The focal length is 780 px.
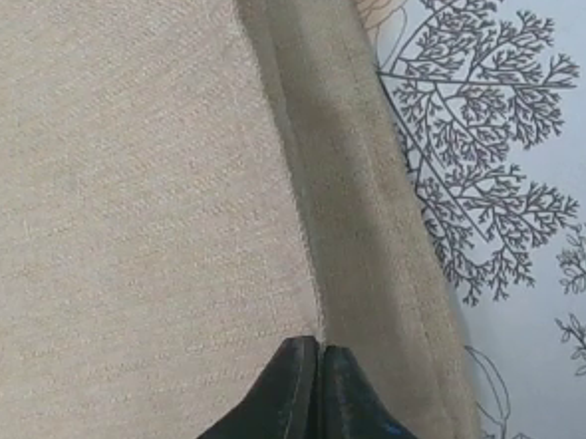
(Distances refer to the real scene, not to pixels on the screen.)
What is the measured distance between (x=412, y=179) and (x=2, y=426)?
0.420 feet

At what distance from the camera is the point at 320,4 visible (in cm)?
19.1

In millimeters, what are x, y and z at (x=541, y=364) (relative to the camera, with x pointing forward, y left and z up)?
(185, -60, -35)

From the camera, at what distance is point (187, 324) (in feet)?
0.598

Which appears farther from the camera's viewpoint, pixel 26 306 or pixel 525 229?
pixel 26 306

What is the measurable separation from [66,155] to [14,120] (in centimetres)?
1.9

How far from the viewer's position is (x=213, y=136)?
0.177 m

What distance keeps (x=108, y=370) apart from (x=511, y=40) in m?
0.129

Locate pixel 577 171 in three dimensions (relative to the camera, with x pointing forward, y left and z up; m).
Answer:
(0.184, -0.068, 0.011)

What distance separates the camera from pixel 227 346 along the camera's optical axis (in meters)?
0.175

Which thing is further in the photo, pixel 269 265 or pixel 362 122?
pixel 362 122

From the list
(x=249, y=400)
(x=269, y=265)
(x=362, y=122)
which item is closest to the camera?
(x=249, y=400)

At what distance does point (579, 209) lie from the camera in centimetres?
18.4

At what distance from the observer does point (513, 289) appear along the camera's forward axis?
0.186m

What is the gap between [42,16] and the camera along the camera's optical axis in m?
0.202

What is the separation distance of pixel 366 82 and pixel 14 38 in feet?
0.299

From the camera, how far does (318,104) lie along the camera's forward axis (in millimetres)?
184

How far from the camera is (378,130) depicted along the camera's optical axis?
0.623 ft

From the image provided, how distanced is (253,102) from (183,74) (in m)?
0.021

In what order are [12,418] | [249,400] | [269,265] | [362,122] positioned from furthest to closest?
[12,418]
[362,122]
[269,265]
[249,400]

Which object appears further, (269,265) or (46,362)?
(46,362)

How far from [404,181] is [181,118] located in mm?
55

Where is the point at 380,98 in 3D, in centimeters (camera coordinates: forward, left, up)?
(19.1, -2.1, 2.9)
